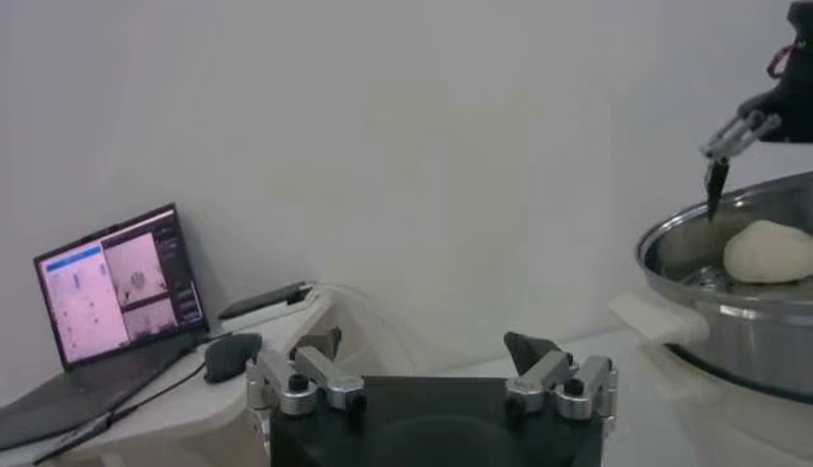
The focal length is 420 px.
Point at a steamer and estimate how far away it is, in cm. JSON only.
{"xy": [737, 317], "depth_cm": 28.1}
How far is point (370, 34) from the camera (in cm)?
65.4
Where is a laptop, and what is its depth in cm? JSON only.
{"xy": [116, 286], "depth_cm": 79.6}
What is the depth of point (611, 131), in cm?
61.7
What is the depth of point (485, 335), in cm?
73.2
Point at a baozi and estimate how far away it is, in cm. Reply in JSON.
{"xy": [767, 250], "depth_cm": 39.8}
